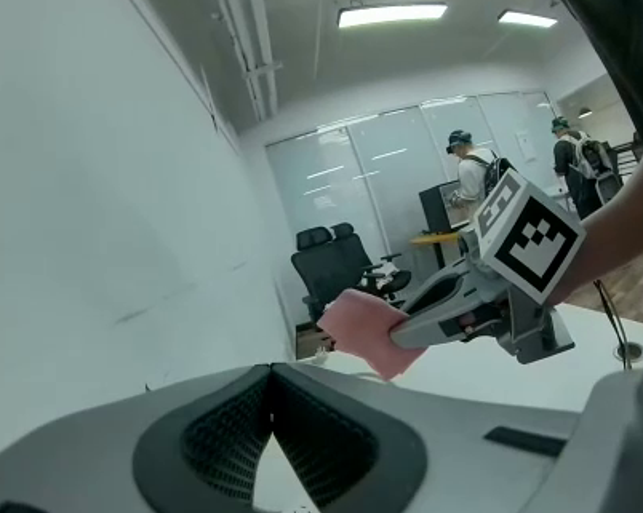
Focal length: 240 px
Input: Please estimate how far the spot at (312, 338) lies from the spot at (232, 234). Give it in centimeters. Answer in JSON.
Output: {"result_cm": 190.2}
Input: Tell me how far into the scene the spot at (419, 206) sits, measured from the camera. Give it in centimeters. Answer in JSON.
Output: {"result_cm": 307.2}
Input: Does the gap between the lens and the spot at (117, 259) exceed 20 centimeters? Answer in JSON.
Output: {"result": true}
Input: Of the two, the spot at (232, 234) and the spot at (463, 280), which one is farther back? Answer in JSON.
Output: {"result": "spot at (232, 234)"}
Input: Which one is farther, camera-wise: the spot at (165, 262) or the spot at (304, 368)? Answer in JSON.
Output: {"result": "spot at (165, 262)"}
Input: From this vantage point, how far off is the spot at (312, 338) in centimeters? Answer in JSON.
Output: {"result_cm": 271.7}
